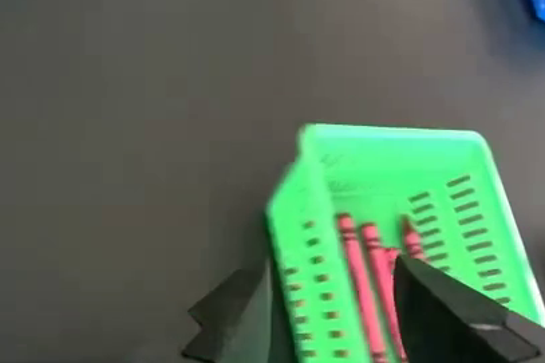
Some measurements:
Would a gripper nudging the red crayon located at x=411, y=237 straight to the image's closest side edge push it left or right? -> right
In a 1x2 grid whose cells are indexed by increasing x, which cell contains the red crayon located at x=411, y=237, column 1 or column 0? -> column 1
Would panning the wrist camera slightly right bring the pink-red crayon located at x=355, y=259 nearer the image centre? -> yes
